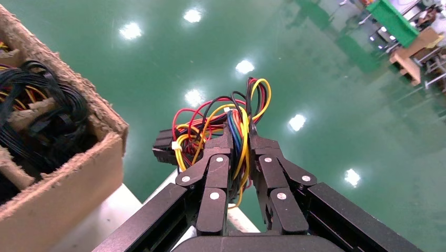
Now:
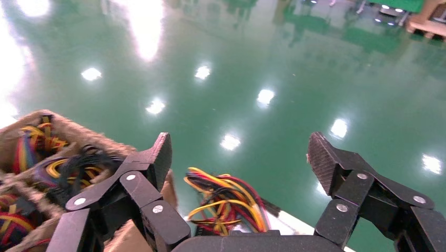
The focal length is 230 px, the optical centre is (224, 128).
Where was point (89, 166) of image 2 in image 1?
[32, 86]
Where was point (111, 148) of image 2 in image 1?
[64, 75]
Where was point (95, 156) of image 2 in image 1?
[41, 77]
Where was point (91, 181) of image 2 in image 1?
[29, 106]
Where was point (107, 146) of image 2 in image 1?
[59, 71]
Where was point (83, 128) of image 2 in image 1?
[34, 37]
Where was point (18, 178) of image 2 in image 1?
out of view
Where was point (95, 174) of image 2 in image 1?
[36, 98]
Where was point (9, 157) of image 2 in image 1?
out of view
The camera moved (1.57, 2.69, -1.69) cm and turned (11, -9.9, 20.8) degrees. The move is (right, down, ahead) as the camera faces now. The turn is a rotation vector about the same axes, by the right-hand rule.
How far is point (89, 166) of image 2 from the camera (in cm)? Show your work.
In image 1: (32, 86)
Lens distortion: small
With the camera's turn undone = (32, 86) rotated by (-11, 9.9, -20.8) degrees = (95, 189)
Shift in y = 189 - 166 = 23 px
Pixels from centre = 189 - 128 = 61 px
Depth = (focal length * move down - pixels from centre * move ahead) / shift = (230 * 2.69 - 61 * (-1.69)) / 23 = (618.7 - (-103.09)) / 23 = 721.79 / 23 = 31.4 cm
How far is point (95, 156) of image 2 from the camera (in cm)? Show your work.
In image 1: (41, 77)
Lens distortion: small
With the camera's turn undone = (41, 77) rotated by (-11, 9.9, -20.8) degrees = (100, 178)
Shift in y = 178 - 156 = 22 px
Pixels from centre = 178 - 128 = 50 px
Depth = (focal length * move down - pixels from centre * move ahead) / shift = (230 * 2.69 - 50 * (-1.69)) / 22 = (618.7 - (-84.5)) / 22 = 703.2 / 22 = 32.0 cm
